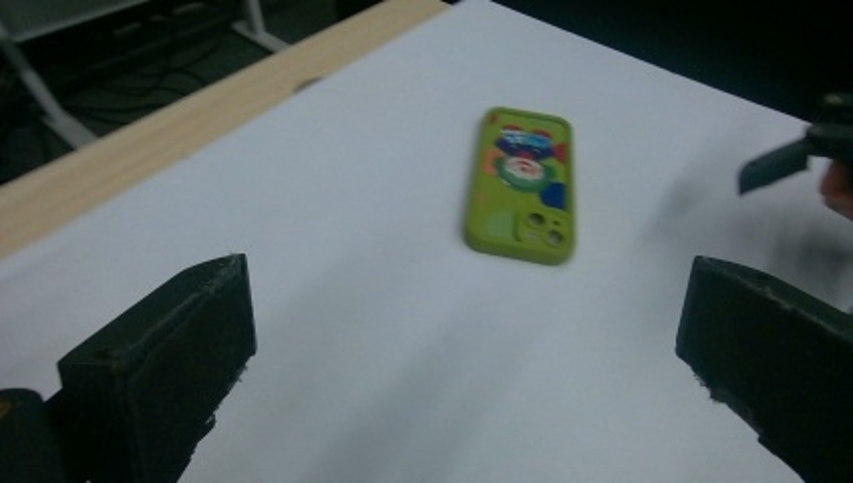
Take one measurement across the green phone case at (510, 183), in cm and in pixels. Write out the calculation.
Physical size: about 7.2 cm
Endpoints: (474, 177), (571, 193)
Apparent size = sqrt((571 - 474)^2 + (193 - 177)^2) = 98 px
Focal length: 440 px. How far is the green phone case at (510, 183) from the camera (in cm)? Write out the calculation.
Depth = focal length * physical size / apparent size = 440 * 7.2 / 98 = 32.3 cm
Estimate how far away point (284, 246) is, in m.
0.286
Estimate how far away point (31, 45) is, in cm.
148.7
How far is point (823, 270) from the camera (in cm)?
30.1
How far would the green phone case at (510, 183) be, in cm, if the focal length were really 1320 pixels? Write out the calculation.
Depth = focal length * physical size / apparent size = 1320 * 7.2 / 98 = 97.0 cm
